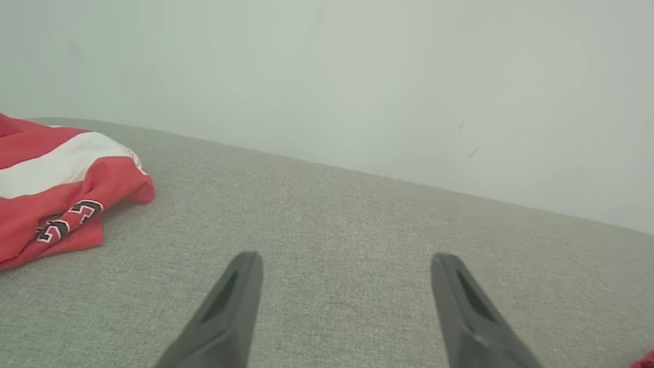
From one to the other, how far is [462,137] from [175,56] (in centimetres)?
43.4

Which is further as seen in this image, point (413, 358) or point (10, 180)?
point (10, 180)

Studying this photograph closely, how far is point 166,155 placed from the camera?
416 mm

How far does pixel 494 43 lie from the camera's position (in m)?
0.611

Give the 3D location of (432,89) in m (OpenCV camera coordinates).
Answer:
(0.153, -0.134, 0.636)

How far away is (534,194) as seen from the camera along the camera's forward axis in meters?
0.694

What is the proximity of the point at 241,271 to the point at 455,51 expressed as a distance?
1.942 ft

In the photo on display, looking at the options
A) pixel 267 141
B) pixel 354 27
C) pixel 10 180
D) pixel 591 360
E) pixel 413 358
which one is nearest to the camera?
pixel 413 358

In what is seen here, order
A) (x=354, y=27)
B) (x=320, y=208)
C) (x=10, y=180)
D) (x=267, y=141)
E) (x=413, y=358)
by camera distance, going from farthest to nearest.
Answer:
1. (x=267, y=141)
2. (x=354, y=27)
3. (x=320, y=208)
4. (x=10, y=180)
5. (x=413, y=358)

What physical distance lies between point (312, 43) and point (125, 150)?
35.2 cm

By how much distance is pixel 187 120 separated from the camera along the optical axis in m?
0.660

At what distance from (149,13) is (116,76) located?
10.4cm

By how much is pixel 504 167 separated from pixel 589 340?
1.449 feet

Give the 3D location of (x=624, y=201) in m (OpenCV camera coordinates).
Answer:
(0.498, 0.028, 0.694)

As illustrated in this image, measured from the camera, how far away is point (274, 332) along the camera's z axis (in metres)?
0.228

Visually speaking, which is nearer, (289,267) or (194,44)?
(289,267)

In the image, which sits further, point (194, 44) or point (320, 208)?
point (194, 44)

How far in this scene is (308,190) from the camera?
1.309ft

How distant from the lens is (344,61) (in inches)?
24.55

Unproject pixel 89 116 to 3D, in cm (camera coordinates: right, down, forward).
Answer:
(-35.9, -10.1, 66.1)

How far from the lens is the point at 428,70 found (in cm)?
62.6

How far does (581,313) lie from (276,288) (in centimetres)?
22.5

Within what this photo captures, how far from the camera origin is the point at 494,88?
0.633m
